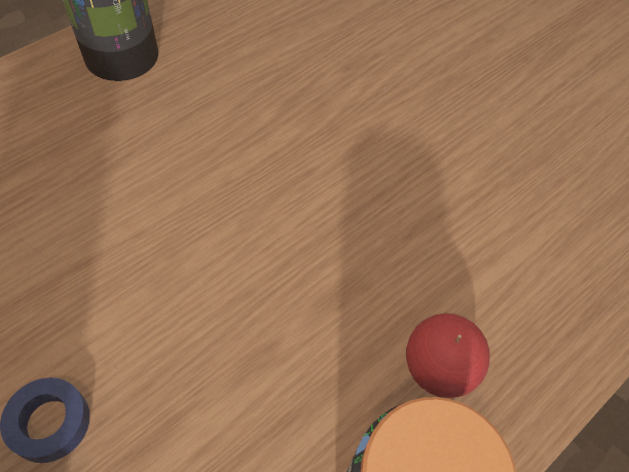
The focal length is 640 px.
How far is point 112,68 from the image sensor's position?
25.12 inches

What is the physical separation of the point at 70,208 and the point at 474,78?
0.430 m

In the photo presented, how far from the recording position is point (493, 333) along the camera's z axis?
1.750 feet

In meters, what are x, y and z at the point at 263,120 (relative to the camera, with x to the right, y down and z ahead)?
(-0.051, -0.115, 0.637)

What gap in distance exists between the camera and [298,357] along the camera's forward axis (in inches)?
20.31

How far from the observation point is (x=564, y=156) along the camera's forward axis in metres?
0.632

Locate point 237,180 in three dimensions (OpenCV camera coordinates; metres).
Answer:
(-0.072, -0.052, 0.599)

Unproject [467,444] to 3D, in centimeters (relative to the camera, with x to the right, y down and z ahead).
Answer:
(8.1, 11.1, 33.9)

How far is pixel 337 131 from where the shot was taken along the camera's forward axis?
2.083 feet

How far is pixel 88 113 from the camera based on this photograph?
2.070 feet

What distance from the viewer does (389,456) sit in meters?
0.334

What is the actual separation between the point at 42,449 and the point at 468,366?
306mm

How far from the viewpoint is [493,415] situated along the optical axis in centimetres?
49.9

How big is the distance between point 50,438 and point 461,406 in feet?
0.958

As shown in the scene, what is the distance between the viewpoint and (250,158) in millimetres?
613

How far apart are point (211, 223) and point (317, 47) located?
9.72 inches

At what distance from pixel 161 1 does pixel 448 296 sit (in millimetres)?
459
